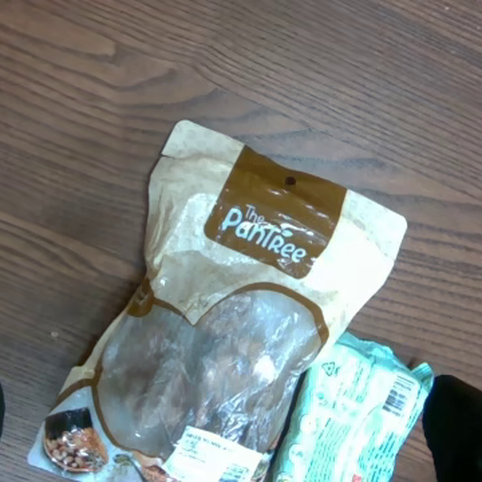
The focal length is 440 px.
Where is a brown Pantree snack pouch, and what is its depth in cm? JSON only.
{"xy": [273, 247], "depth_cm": 25.2}
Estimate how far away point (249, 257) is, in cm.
25.1
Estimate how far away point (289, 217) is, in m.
0.251
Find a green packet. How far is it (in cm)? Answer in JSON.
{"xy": [362, 396], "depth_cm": 26.9}
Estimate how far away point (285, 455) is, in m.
0.266
